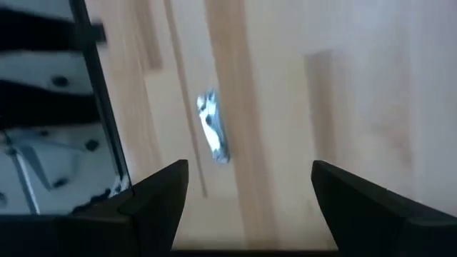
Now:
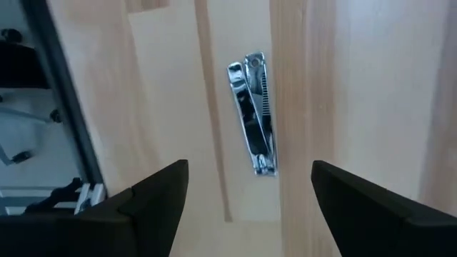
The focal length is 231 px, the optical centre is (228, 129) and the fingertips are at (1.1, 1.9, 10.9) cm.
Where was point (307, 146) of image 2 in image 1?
[245, 140]
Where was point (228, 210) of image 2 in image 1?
[205, 190]
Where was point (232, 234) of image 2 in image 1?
[209, 206]
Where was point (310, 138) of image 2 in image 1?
[246, 135]
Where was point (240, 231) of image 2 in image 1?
[214, 204]
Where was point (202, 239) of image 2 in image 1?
[190, 212]
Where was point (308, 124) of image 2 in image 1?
[244, 127]
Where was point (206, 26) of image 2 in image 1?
[184, 81]
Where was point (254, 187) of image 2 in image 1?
[219, 172]
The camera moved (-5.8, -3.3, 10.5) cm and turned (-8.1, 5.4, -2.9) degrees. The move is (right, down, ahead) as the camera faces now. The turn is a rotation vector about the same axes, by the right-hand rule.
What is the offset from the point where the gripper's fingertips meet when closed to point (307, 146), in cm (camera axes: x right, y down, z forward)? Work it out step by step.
Same point in image 1: (245, 140)
Lens distortion: small
Corrected for the turn = (245, 140) rotated by (8.1, -5.4, 2.9) degrees = (223, 108)
Disparity in x = 223 - 307 = -84 px
Pixels from centre = 223 - 228 = -5 px
Depth = (focal length × move right - pixels from centre × move ahead) / disparity = (231 × (-5.8) - (-5) × 10.5) / (-84) = (-1339.8 - (-52.5)) / (-84) = -1287.3 / (-84) = 15.3 cm
Right of the camera = (x - centre x) × depth / focal length = (307 - 228) × 15.3 / 231 = 5.2 cm
Down from the camera = (y - centre y) × depth / focal length = (146 - 129) × 15.3 / 231 = 1.1 cm
Offset = (right, down, depth) - fingertips = (5.2, 1.1, 15.3) - (1.1, 1.9, 10.9) = (4.1, -0.8, 4.4) cm
Between the fingers? no
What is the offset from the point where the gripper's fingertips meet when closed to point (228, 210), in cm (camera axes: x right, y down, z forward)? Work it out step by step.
Same point in image 1: (205, 190)
Lens distortion: small
Corrected for the turn = (205, 190) rotated by (8.1, -5.4, 2.9) degrees = (181, 155)
Disparity in y = 155 - 210 = -55 px
Pixels from centre = 155 - 129 = 26 px
Depth = (focal length × move down - pixels from centre × move ahead) / disparity = (231 × (-3.3) - 26 × 10.5) / (-55) = (-762.3 - 273) / (-55) = -1035.3 / (-55) = 18.8 cm
Right of the camera = (x - centre x) × depth / focal length = (228 - 228) × 18.8 / 231 = 0.0 cm
Down from the camera = (y - centre y) × depth / focal length = (210 - 129) × 18.8 / 231 = 6.6 cm
Offset = (right, down, depth) - fingertips = (0.0, 6.6, 18.8) - (1.1, 1.9, 10.9) = (-1.1, 4.7, 7.9) cm
Between the fingers? no
